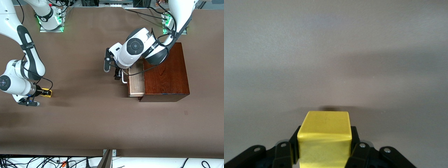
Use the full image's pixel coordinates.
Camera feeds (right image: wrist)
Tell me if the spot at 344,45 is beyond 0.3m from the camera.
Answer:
no
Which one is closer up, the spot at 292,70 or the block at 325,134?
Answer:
the block at 325,134
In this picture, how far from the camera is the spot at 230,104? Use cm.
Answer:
19.8cm
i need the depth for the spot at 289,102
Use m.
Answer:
0.189m
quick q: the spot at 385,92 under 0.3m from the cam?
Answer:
yes
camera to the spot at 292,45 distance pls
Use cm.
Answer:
17.0cm
